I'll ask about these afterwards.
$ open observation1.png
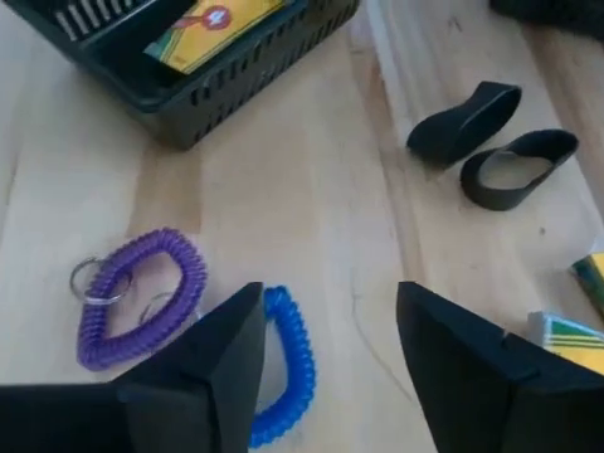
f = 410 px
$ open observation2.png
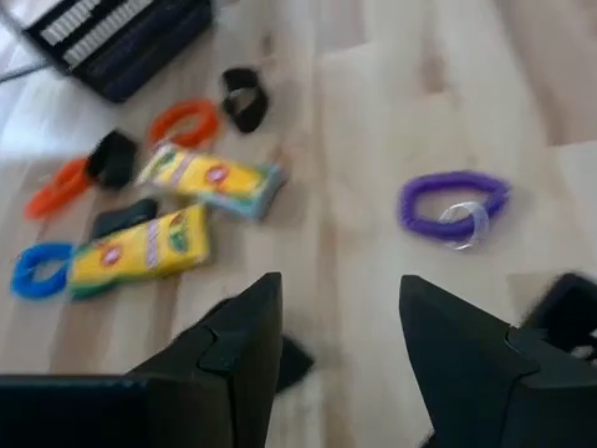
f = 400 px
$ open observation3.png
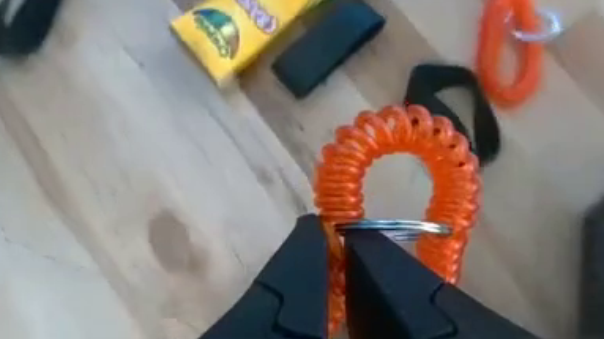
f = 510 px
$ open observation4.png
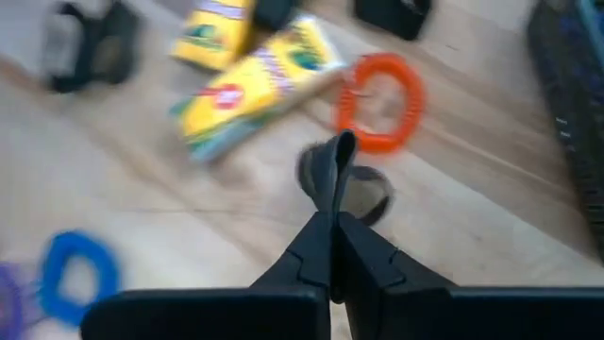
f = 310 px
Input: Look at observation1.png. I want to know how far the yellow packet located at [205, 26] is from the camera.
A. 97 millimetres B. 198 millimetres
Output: B. 198 millimetres
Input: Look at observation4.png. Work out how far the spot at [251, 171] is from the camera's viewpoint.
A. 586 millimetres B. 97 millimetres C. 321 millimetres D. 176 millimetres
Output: D. 176 millimetres
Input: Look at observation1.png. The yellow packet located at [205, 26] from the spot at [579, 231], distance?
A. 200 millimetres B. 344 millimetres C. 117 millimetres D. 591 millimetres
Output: A. 200 millimetres
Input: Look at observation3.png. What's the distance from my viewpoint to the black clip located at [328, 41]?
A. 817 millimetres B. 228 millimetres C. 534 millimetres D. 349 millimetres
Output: B. 228 millimetres
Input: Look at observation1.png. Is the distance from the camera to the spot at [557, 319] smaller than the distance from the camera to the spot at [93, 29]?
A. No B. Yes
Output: B. Yes
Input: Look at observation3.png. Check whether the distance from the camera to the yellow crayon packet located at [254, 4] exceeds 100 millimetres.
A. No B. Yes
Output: B. Yes
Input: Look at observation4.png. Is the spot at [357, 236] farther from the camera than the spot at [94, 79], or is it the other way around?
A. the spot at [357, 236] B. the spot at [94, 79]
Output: B. the spot at [94, 79]
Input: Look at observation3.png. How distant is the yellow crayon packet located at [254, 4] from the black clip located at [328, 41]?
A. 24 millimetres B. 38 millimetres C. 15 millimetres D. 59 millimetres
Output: B. 38 millimetres
